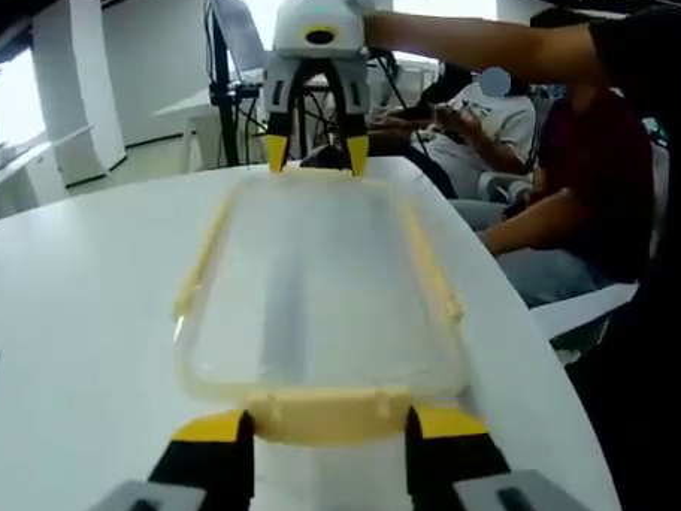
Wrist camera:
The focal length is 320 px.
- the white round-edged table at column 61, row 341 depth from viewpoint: 0.217 m.
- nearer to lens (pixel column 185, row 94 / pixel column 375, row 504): Pixel column 375, row 504.
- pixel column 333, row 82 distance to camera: 0.271 m.
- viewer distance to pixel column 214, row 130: 2.145 m.
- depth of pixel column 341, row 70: 0.258 m.
